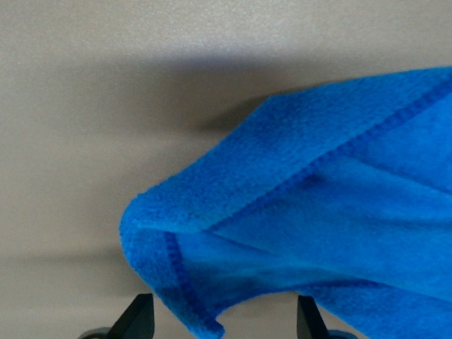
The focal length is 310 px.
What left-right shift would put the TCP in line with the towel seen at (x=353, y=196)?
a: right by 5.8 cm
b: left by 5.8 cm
a: right by 5.8 cm
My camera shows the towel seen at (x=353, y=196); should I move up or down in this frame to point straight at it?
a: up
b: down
a: up
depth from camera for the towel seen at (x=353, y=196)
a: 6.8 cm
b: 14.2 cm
b: 14.2 cm
